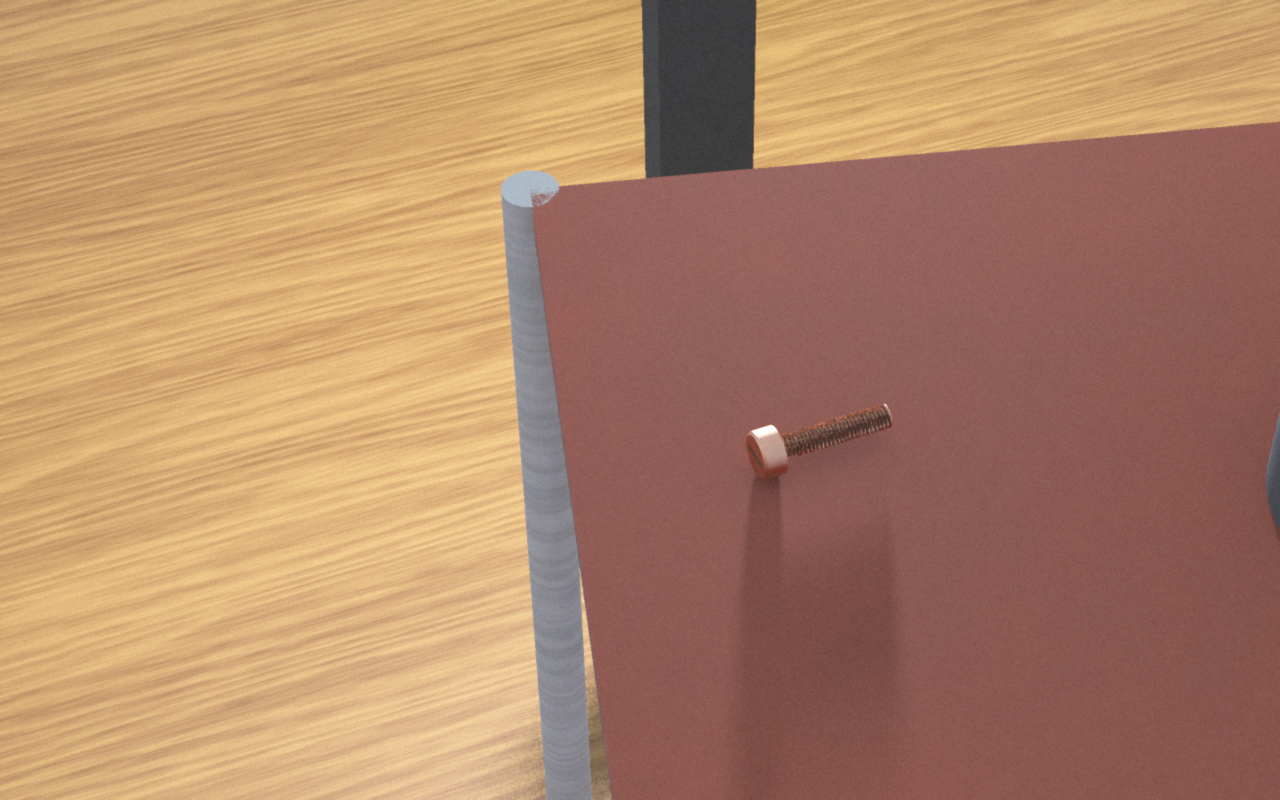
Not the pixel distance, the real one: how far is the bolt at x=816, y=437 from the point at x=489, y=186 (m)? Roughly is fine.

2.31

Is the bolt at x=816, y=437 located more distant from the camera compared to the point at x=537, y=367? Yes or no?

No.

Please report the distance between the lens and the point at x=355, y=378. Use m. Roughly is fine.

2.50

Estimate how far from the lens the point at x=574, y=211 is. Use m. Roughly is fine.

0.50

